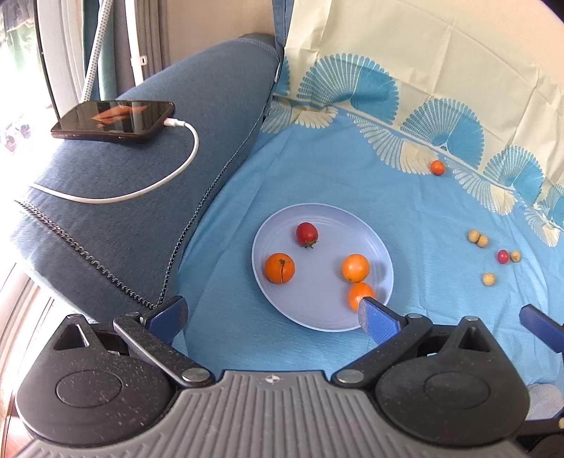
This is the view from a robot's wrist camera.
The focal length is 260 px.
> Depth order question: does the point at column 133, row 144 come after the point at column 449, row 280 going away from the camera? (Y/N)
N
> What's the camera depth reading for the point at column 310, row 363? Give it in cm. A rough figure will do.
around 27 cm
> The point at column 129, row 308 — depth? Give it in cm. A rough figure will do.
around 20 cm
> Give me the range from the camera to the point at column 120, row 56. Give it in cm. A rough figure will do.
around 51 cm
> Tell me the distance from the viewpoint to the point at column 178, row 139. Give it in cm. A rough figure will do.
around 26 cm
